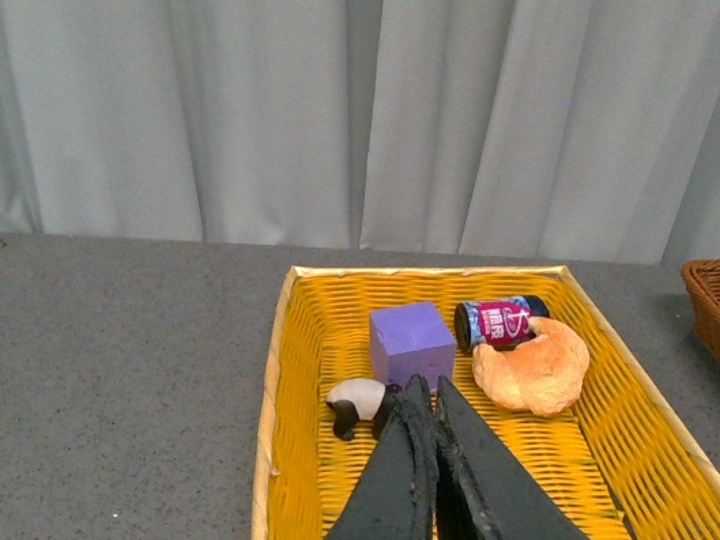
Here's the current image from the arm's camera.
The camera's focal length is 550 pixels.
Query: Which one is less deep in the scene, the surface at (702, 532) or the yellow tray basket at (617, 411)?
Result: the surface at (702, 532)
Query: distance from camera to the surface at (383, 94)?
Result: about 55.5 cm
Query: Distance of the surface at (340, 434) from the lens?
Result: about 41.6 cm
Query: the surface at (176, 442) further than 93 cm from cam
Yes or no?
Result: no
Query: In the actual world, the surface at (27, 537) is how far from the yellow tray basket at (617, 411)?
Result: about 42.6 cm
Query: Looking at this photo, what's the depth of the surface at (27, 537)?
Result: about 34.7 cm
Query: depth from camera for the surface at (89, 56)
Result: about 56.7 cm
